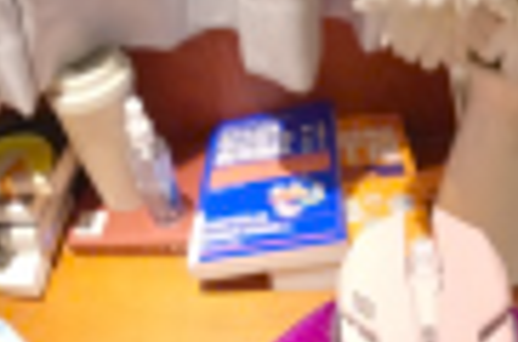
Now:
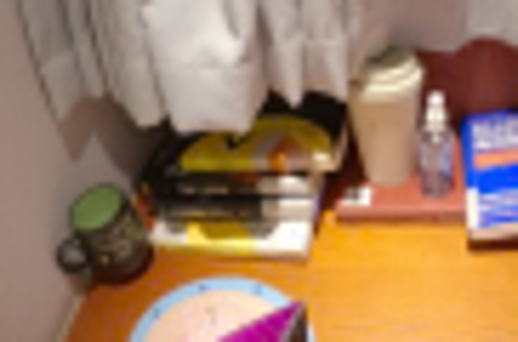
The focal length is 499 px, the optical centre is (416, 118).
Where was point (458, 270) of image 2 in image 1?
[189, 313]
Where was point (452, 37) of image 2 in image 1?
[167, 29]
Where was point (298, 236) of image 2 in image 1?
[29, 270]
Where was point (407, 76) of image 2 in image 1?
[103, 82]
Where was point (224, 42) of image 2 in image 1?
out of view
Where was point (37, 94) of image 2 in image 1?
out of view
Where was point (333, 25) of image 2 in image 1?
out of view
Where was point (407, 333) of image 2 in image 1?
out of view
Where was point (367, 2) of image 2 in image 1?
out of view
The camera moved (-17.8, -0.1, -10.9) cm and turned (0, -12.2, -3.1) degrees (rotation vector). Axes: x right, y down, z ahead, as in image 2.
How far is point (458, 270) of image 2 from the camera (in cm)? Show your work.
Same point in image 1: (189, 313)
Lens distortion: too large to triangulate
Depth by eye ≈ 53.2 cm
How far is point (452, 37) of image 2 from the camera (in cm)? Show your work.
Same point in image 1: (167, 29)
Lens distortion: too large to triangulate
Depth by eye ≈ 57.4 cm
